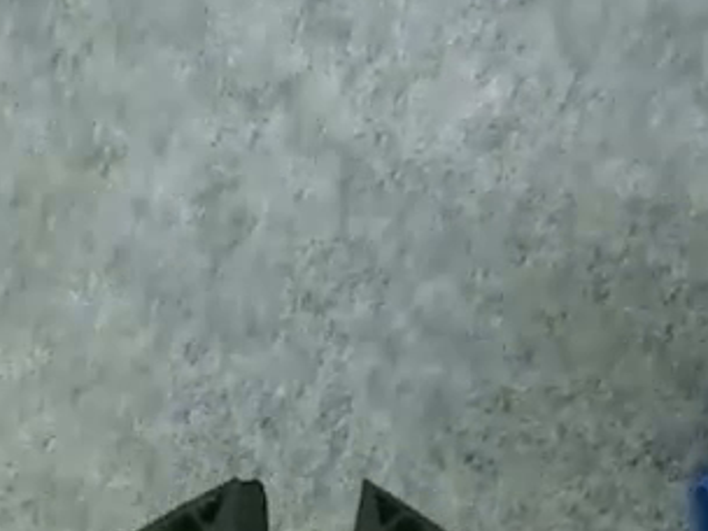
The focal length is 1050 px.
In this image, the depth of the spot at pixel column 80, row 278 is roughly 25.3 centimeters.
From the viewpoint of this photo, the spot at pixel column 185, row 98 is 25.8 centimeters away.
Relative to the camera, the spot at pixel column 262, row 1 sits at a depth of 26.1 centimeters.
